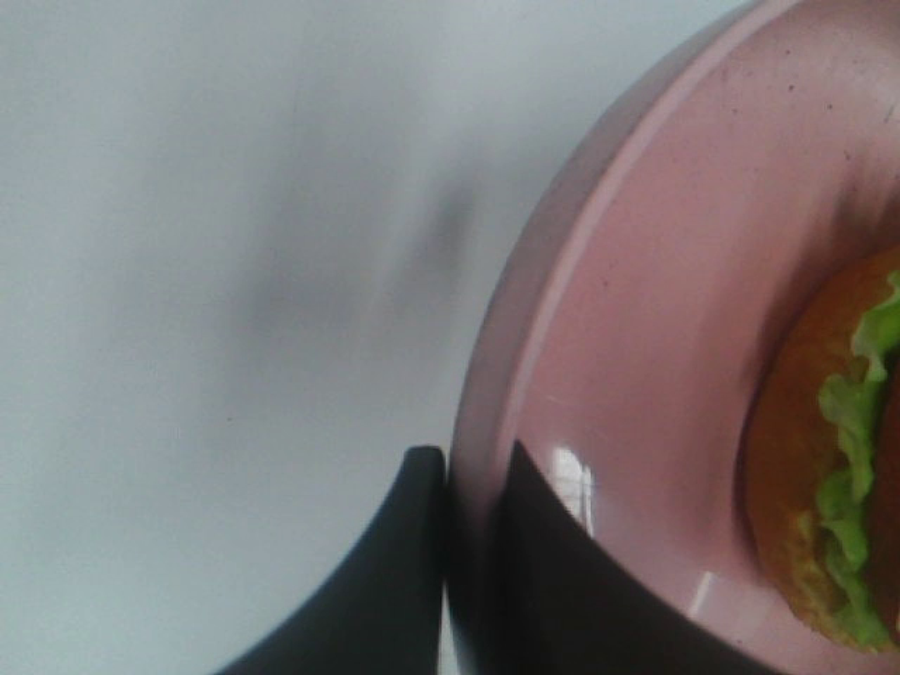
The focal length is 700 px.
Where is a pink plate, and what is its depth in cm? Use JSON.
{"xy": [738, 175], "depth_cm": 12.9}
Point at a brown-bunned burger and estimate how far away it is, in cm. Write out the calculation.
Position in the image: (823, 425)
Edges: (821, 288), (821, 632)
Apparent size = 632 - 288 = 344 px
Real size ~ 6.8 cm
Depth = focal length * real size / apparent size = 700 * 6.8 / 344 = 13.8 cm
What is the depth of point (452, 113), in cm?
26.3
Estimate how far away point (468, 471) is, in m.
0.095
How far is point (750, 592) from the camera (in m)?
0.150
